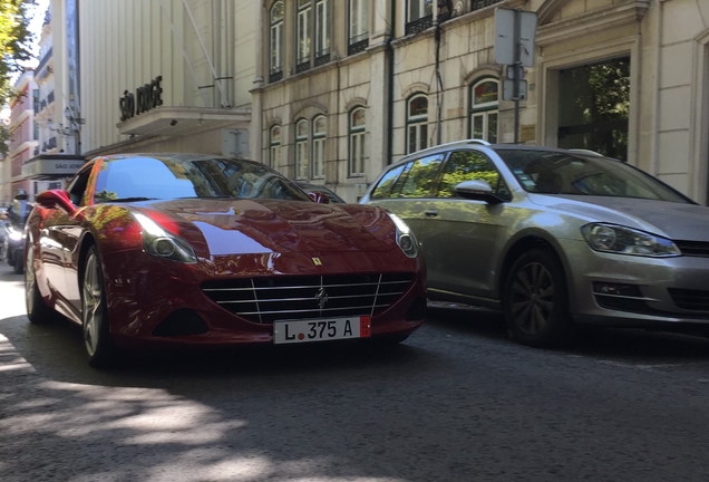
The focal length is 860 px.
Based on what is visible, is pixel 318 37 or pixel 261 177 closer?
pixel 261 177

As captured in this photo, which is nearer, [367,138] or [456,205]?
[456,205]

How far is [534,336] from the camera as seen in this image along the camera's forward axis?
620 centimetres

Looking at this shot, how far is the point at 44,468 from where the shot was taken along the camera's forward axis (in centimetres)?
347

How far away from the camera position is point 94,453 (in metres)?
3.65

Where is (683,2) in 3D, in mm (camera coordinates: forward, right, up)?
(12094, 4656, 3364)

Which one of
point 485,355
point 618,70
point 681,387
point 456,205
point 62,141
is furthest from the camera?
point 62,141

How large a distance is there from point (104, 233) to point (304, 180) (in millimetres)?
20166

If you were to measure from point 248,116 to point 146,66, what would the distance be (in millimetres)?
15398

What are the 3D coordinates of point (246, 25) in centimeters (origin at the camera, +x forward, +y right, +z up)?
(3006, -378, 758)

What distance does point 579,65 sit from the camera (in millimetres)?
14359

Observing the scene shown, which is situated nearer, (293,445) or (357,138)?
(293,445)

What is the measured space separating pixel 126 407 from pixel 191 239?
3.45 ft

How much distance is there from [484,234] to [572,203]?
0.86 metres

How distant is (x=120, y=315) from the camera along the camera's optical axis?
4945mm

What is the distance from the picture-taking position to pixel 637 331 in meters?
7.29

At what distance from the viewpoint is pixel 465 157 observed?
298 inches

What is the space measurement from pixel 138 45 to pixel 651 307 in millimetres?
41842

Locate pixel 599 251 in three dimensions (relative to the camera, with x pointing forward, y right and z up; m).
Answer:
(5.79, 1.65, -0.07)

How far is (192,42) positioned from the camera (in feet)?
115

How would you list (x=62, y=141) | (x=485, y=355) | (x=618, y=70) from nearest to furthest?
(x=485, y=355)
(x=618, y=70)
(x=62, y=141)

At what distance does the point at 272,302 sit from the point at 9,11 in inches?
826

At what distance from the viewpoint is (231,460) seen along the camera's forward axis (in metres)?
3.51
